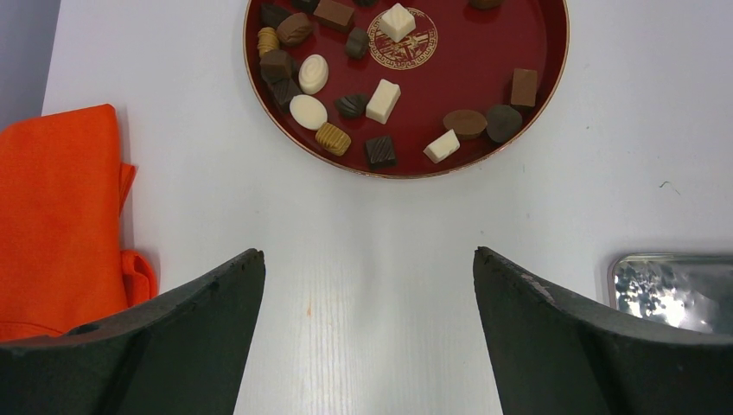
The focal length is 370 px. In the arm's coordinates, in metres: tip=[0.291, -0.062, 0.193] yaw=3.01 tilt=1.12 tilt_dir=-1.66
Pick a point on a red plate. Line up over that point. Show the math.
Red plate: pixel (451, 71)
Spot straight below the gripper: (384, 278)
Error right in the image ≈ 0.067 m
Error up in the image ≈ 0.194 m
Image right, in the arm's axes = (cos(yaw), sin(yaw)) = (cos(3.01), sin(3.01)) = (-0.991, 0.131)
Image up, in the arm's axes = (-sin(yaw), cos(yaw)) = (-0.131, -0.991)
Move = error right × image right + error up × image up = 0.067 × (-0.991, 0.131) + 0.194 × (-0.131, -0.991) = (-0.092, -0.183) m
New position = tip + move = (0.291, -0.062) + (-0.092, -0.183) = (0.199, -0.245) m
Distance to move = √((-0.092)² + (-0.183)²) = 0.205 m
Lined up to begin with (within 0.02 m)? 0.205 ≥ 0.02, so no
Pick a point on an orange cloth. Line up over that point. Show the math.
Orange cloth: pixel (72, 281)
Spot straight below the gripper: (384, 278)
Error right in the image ≈ -0.270 m
Error up in the image ≈ -0.002 m
Image right, in the arm's axes = (cos(yaw), sin(yaw)) = (cos(3.01), sin(3.01)) = (-0.991, 0.131)
Image up, in the arm's axes = (-sin(yaw), cos(yaw)) = (-0.131, -0.991)
Move = error right × image right + error up × image up = -0.270 × (-0.991, 0.131) + (-0.002) × (-0.131, -0.991) = (0.268, -0.033) m
New position = tip + move = (0.291, -0.062) + (0.268, -0.033) = (0.559, -0.095) m
Distance to move = √(0.268² + (-0.033)²) = 0.270 m
Lined up to begin with (within 0.02 m)? 0.270 ≥ 0.02, so no
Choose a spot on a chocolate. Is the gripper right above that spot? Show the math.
Chocolate: pixel (502, 116)
Spot straight below the gripper: (384, 278)
Error right in the image ≈ 0.107 m
Error up in the image ≈ 0.138 m
Image right, in the arm's axes = (cos(yaw), sin(yaw)) = (cos(3.01), sin(3.01)) = (-0.991, 0.131)
Image up, in the arm's axes = (-sin(yaw), cos(yaw)) = (-0.131, -0.991)
Move = error right × image right + error up × image up = 0.107 × (-0.991, 0.131) + 0.138 × (-0.131, -0.991) = (-0.124, -0.123) m
New position = tip + move = (0.291, -0.062) + (-0.124, -0.123) = (0.167, -0.185) m
Distance to move = √((-0.124)² + (-0.123)²) = 0.175 m
Lined up (within 0.02 m)? 0.175 ≥ 0.02, so no
